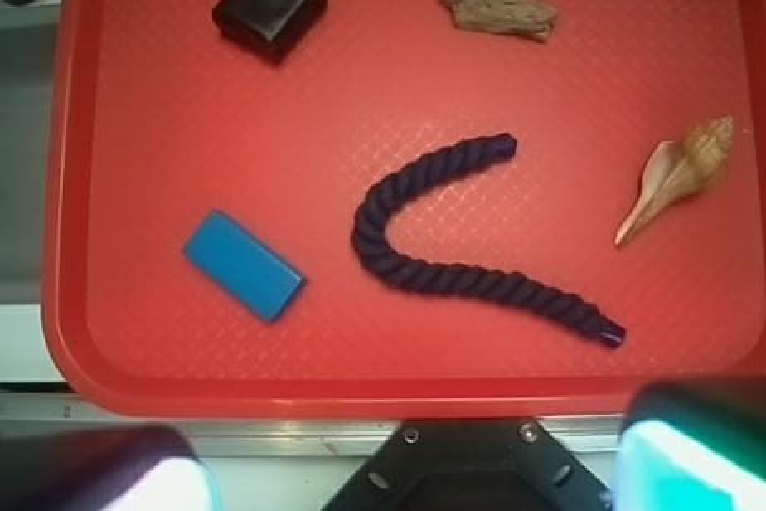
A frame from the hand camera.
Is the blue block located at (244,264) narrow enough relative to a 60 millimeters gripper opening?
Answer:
Yes
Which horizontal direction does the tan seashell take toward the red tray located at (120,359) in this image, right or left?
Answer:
Left
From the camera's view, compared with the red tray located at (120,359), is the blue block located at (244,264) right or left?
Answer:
Right
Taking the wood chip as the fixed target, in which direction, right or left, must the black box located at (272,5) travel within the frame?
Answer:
Right
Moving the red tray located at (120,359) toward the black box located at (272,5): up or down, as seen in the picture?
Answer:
Up
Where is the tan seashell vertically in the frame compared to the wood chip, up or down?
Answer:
Down
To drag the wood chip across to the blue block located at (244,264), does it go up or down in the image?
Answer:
Down
